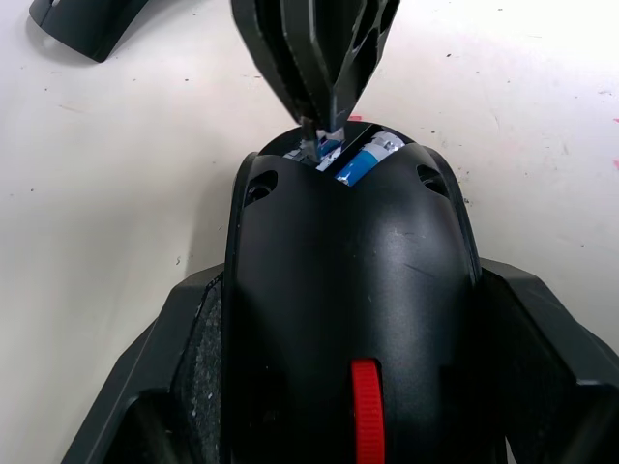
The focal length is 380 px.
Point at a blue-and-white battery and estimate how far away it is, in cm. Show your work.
Location: (383, 144)
Opposite edges: (337, 179), (395, 135)
Apparent span = sqrt((395 - 337)^2 + (179 - 135)^2) = 73 px
Physical span ≈ 1.9 cm
Depth = focal length * physical span / apparent span = 380 * 1.9 / 73 = 9.9 cm
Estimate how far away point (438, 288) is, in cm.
8.2
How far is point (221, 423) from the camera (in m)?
0.07
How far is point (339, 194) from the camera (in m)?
0.10
